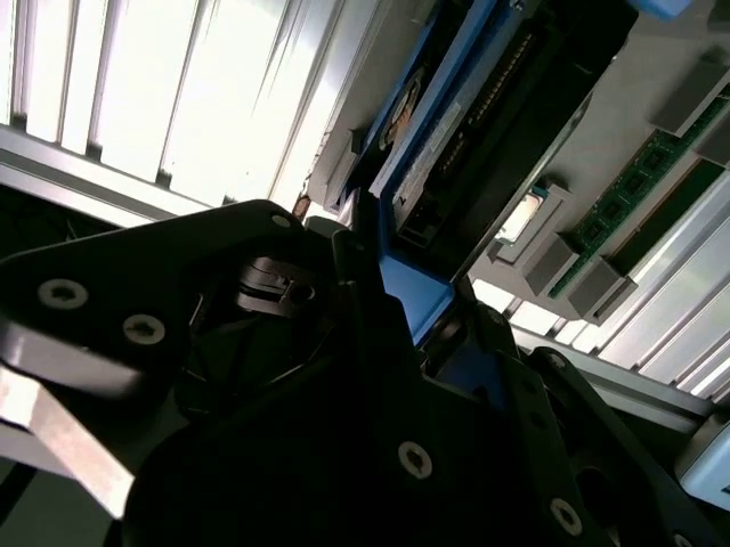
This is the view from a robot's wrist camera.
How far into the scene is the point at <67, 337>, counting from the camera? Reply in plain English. The point at <67, 337> appears at a camera distance of 6.0 centimeters.
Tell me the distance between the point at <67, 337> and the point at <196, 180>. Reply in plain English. The segment joining the point at <67, 337> and the point at <196, 180> has a length of 22.2 centimeters.
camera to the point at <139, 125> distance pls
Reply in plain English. The point at <139, 125> sits 24.8 centimeters from the camera.
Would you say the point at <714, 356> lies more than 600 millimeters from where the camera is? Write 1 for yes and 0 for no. 0
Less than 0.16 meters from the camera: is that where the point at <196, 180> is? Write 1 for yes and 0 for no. 0
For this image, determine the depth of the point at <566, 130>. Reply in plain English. From where the picture was taken, the point at <566, 130> is about 9.9 centimeters away.
